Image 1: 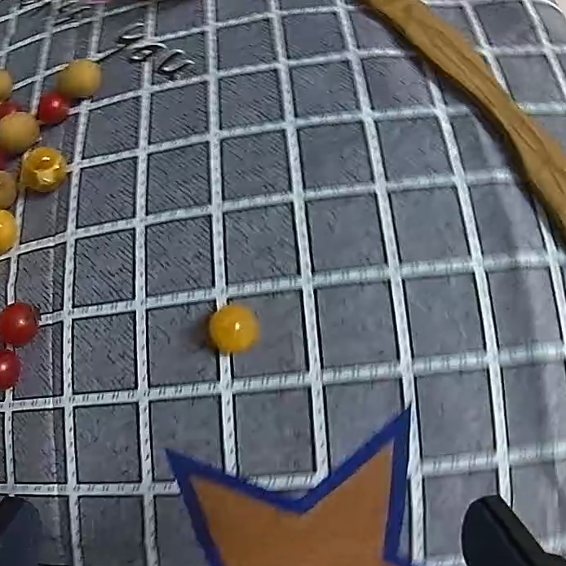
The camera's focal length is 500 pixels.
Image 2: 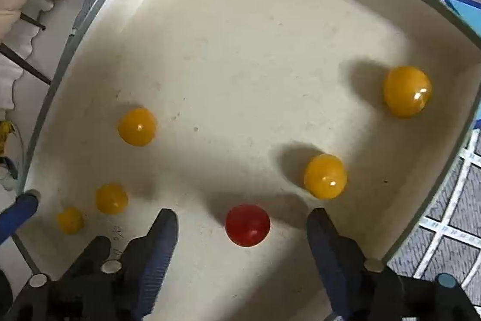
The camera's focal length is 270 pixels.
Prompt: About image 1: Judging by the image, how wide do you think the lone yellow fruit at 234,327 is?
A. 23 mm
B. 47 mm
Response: A.

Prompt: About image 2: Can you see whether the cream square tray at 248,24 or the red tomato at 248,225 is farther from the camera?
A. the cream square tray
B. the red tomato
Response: A.

